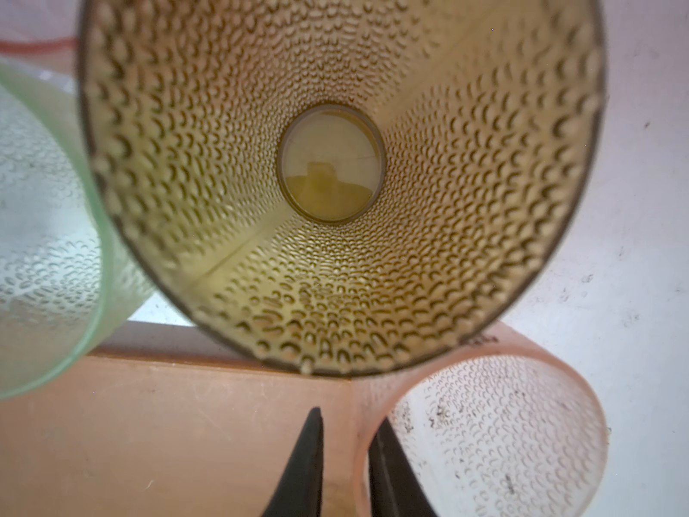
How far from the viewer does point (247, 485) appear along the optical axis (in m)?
0.168

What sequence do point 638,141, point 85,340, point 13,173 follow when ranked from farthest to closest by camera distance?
point 638,141 > point 13,173 > point 85,340

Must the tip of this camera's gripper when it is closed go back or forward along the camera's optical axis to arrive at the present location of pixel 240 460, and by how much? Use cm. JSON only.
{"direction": "forward", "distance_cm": 6.9}

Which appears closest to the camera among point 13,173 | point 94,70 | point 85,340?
point 94,70

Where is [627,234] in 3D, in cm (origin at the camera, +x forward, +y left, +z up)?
(15.5, -15.0, 1.2)

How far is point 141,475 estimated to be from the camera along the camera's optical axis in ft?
0.529

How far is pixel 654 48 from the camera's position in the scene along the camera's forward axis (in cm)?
13.6

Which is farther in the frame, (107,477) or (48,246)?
(107,477)

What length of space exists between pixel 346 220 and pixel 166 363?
11.4cm

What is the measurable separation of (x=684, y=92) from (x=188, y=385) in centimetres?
28.2

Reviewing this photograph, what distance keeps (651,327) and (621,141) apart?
10.3 centimetres

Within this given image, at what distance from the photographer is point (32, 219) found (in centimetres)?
11.3

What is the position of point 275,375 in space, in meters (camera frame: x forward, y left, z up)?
(0.155, 0.037, -0.059)

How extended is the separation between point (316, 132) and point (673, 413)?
0.268 metres

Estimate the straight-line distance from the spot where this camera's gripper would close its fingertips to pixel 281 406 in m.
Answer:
0.077

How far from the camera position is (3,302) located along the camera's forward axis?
0.093 m

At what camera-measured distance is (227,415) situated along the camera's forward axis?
15.7cm

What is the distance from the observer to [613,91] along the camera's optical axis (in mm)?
139

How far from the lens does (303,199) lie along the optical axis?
0.451ft

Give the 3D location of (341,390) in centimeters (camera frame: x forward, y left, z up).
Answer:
(15.9, 0.2, -6.8)

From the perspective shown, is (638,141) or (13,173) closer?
(13,173)

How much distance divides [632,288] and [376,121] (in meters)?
0.167

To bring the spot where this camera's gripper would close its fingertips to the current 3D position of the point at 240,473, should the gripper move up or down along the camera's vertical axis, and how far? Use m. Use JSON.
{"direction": "down", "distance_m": 0.065}

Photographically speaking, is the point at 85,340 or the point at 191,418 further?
the point at 191,418

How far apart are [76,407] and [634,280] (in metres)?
0.307

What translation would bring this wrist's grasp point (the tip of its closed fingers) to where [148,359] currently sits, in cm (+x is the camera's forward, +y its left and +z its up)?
(5.2, 9.8, 0.2)

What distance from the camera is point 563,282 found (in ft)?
0.520
